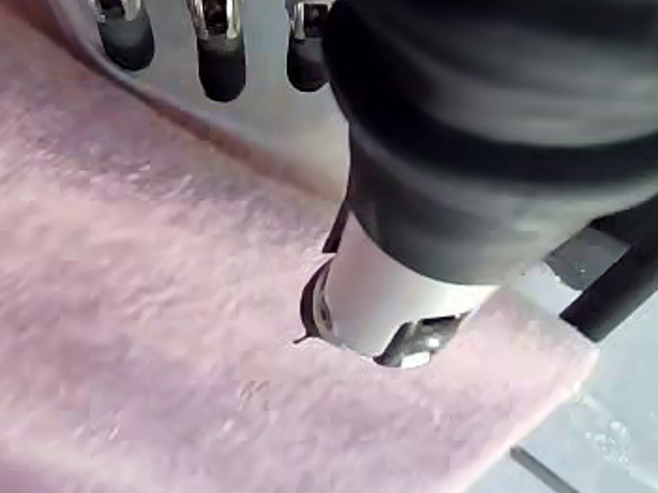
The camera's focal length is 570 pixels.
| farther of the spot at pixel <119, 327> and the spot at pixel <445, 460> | the spot at pixel <445, 460> |
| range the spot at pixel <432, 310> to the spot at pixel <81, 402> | 117 mm |
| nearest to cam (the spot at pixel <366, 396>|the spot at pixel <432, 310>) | the spot at pixel <432, 310> |
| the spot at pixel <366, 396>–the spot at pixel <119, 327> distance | 77 mm |
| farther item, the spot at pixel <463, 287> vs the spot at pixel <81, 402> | the spot at pixel <81, 402> |
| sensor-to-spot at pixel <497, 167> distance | 66 mm |
